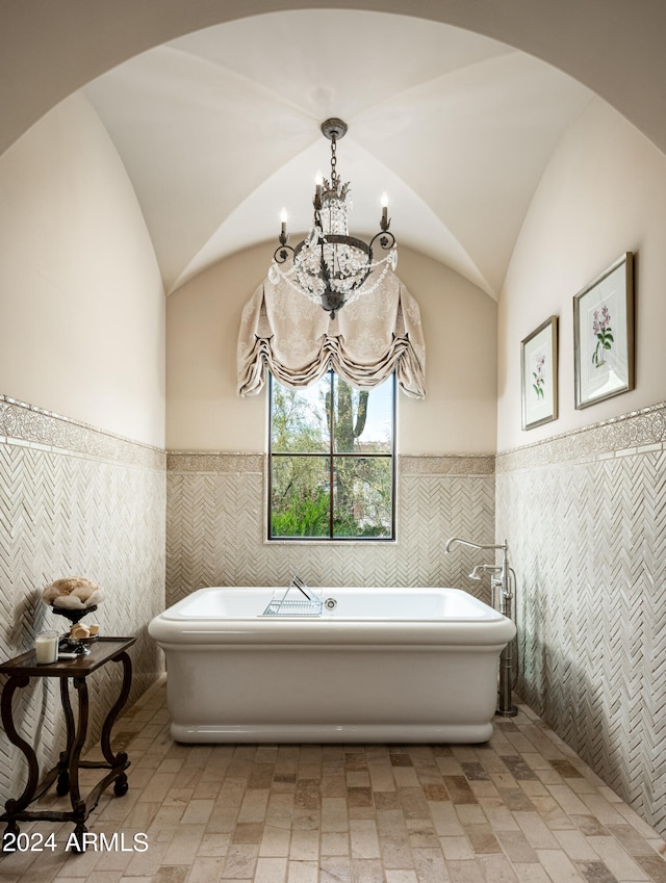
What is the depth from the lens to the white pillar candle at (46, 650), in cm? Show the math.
Opposite edges: (46, 631), (46, 664)
True size across the view: about 11.5 cm
Apparent size = 664 - 631 = 33 px
Focal length: about 680 px
Distance = focal length * true size / apparent size = 680 * 11.5 / 33 = 237.0 cm
